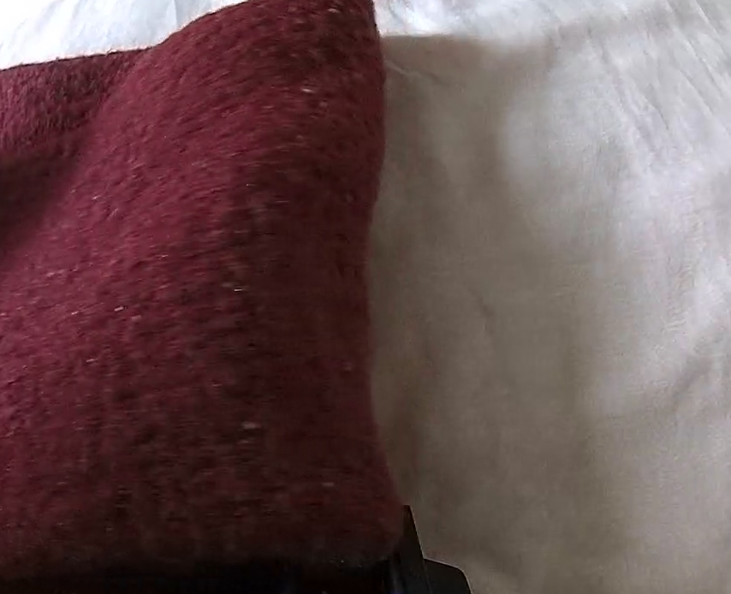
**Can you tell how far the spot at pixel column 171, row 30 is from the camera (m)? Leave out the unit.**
0.172

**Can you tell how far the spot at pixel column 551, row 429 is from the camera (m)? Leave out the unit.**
0.106

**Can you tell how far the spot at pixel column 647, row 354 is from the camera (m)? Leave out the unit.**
0.111

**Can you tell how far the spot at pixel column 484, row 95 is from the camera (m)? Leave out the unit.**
0.143

